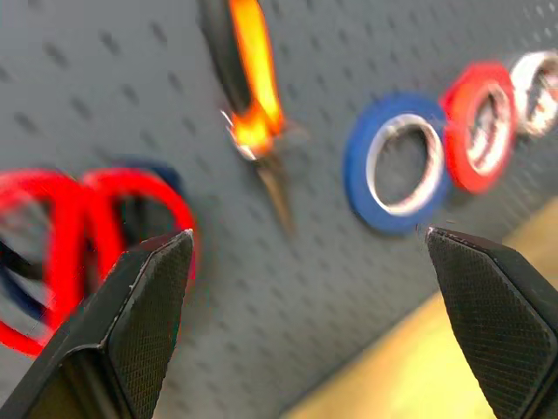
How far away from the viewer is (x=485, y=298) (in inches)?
2.99

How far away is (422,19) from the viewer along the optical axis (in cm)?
27.7

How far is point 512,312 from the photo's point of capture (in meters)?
0.067

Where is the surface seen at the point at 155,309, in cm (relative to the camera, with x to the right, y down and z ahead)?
(-2.6, 2.1, 7.4)

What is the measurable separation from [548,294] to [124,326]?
0.262ft

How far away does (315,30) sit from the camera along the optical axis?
0.748 ft

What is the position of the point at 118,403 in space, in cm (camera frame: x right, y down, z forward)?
(-2.9, 3.5, 6.2)

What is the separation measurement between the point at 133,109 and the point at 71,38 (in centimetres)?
4.2

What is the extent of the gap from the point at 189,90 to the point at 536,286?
0.611ft

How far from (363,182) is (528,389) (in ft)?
0.714

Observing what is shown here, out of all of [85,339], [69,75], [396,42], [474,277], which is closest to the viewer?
[85,339]

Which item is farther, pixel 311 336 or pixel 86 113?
pixel 311 336

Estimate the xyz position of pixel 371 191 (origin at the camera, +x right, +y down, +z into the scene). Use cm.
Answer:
(7.6, -1.5, 27.9)

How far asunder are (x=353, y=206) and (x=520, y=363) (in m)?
0.222

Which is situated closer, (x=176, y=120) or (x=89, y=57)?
(x=89, y=57)

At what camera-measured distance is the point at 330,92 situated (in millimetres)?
250

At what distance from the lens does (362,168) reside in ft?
0.879

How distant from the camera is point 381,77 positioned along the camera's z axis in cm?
27.1

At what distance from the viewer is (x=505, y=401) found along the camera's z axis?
69 millimetres

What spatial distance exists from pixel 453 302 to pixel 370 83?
0.216 metres

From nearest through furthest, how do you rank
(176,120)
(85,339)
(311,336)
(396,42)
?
1. (85,339)
2. (176,120)
3. (396,42)
4. (311,336)

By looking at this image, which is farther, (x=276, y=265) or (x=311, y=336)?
(x=311, y=336)

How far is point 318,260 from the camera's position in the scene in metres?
0.295
